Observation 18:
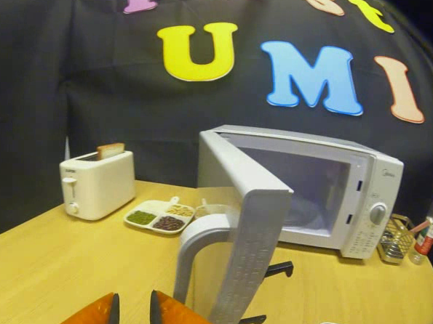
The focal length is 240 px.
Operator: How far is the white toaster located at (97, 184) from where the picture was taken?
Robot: 48.7 centimeters.
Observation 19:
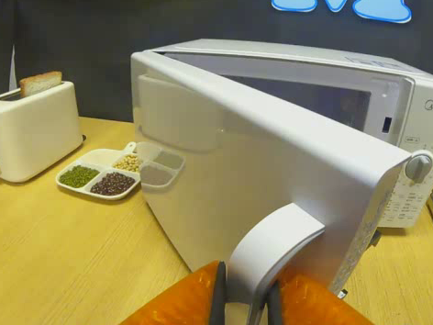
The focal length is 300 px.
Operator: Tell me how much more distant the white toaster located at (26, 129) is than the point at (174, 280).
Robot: 14.0 centimeters.
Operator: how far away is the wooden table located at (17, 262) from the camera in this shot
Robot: 31.4 centimeters.
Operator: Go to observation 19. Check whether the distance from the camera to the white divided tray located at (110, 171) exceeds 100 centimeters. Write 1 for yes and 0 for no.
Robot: 0
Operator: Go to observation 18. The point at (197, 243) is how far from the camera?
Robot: 15.3 centimeters.
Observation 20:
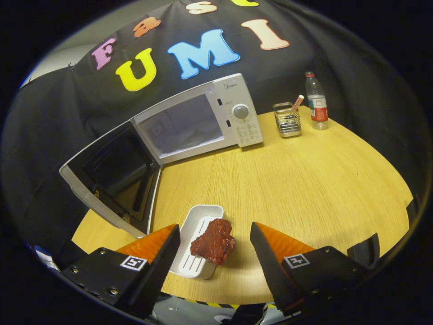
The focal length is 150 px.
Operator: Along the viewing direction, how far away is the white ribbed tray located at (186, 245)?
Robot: 22.7 centimeters.
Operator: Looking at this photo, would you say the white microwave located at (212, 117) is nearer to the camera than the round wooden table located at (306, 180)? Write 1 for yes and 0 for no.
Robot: 0
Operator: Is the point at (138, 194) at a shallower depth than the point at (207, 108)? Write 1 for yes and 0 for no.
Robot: 1
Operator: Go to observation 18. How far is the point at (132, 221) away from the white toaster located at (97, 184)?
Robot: 13.4 centimeters.
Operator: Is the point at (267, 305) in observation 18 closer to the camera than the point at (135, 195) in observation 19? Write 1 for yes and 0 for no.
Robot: 1
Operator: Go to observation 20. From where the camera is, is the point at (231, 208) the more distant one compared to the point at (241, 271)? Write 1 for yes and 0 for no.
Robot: 1
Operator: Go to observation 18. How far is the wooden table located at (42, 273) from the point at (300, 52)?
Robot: 105.0 centimeters.
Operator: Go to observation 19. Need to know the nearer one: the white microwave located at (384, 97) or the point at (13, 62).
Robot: The white microwave located at (384, 97).
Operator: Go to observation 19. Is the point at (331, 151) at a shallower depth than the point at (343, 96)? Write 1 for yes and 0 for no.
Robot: 1
